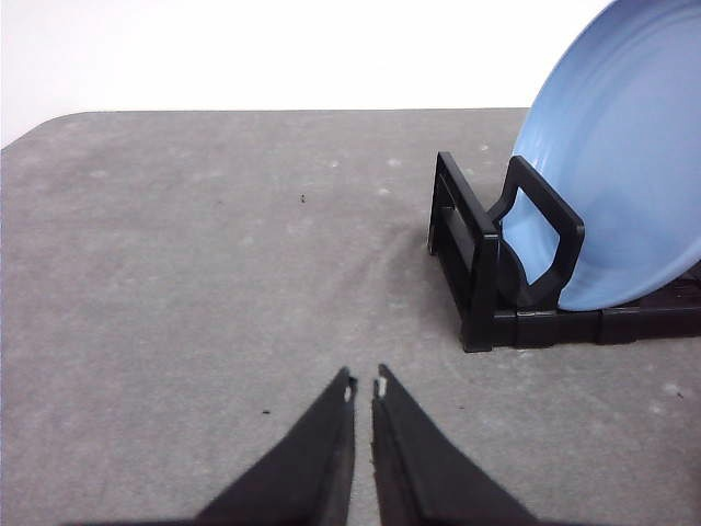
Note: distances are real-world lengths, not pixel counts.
Query: how far point (89, 71) from point (482, 89)
Result: I get 53.3 cm.
Query: Check the photo: how much farther is point (482, 89) than point (356, 448)?
Result: About 46.2 cm further away.
Query: Camera-to-point (658, 480) range?
Result: About 22.6 cm from the camera.
